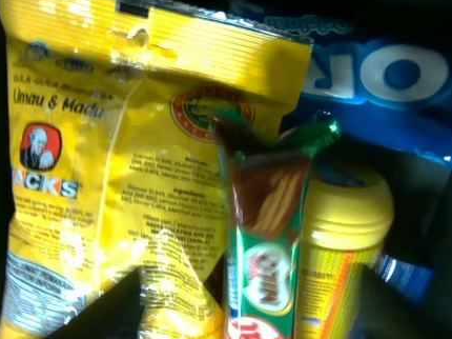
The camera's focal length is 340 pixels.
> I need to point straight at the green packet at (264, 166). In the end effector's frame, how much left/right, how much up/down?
The gripper should go 5 millimetres right and 31 millimetres up.
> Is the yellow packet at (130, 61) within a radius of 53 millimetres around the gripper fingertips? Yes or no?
No.
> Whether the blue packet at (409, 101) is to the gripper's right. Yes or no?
Yes.
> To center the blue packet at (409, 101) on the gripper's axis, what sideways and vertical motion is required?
The alignment correction needed for the blue packet at (409, 101) in the gripper frame is 57 millimetres right and 42 millimetres up.
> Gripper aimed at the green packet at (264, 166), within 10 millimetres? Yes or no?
No.
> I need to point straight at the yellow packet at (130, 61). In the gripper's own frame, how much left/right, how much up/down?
Shift 43 millimetres left and 54 millimetres up.
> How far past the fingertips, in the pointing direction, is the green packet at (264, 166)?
About 15 millimetres.
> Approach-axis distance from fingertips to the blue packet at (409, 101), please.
Something like 46 millimetres.
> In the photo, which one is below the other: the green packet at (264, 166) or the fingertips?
In the photo, the fingertips are below the green packet at (264, 166).
